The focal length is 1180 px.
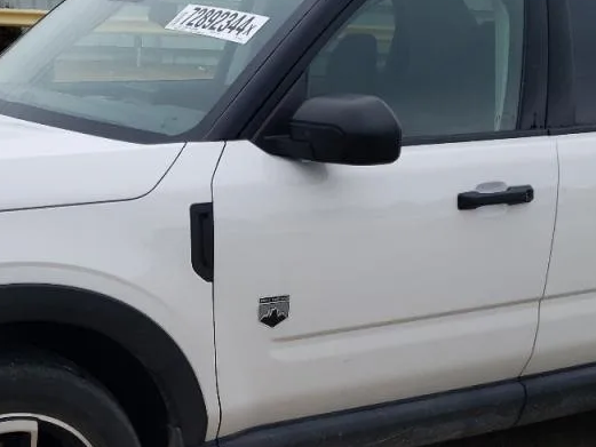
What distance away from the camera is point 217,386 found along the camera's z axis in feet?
10.2

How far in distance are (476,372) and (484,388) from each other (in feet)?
0.31

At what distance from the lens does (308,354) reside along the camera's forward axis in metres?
3.26

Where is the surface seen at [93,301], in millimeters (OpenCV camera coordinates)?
(-497, 188, 2824)

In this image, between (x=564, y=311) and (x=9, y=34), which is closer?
(x=564, y=311)

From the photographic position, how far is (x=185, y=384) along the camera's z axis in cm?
305

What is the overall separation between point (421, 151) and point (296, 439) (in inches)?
35.5

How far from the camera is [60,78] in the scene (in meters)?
3.70

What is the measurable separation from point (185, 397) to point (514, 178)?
1.23 meters

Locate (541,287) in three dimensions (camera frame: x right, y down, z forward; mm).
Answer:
(753, 202, 3743)

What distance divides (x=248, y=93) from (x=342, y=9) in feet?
1.29

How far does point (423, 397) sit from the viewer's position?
3.63 metres

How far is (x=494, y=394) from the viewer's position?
377 cm

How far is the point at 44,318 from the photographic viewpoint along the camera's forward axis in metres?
2.77

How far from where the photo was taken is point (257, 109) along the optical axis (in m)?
3.17

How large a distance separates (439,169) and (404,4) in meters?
0.51

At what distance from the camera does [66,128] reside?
3243 mm

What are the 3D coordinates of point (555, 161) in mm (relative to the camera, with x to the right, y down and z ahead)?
(786, -187, 3728)

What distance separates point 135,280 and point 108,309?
0.33 ft
